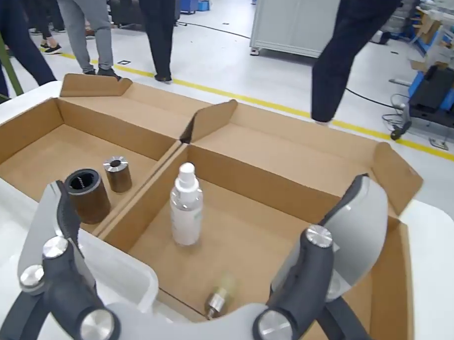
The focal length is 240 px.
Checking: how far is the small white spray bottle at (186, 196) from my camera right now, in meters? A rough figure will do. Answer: 0.26m.
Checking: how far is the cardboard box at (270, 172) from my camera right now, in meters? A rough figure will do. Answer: 0.35m.
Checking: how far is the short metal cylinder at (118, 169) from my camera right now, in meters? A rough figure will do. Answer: 0.37m.
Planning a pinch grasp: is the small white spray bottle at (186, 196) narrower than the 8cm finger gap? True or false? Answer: True.
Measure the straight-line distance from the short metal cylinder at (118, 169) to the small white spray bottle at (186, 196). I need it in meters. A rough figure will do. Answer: 0.16m.
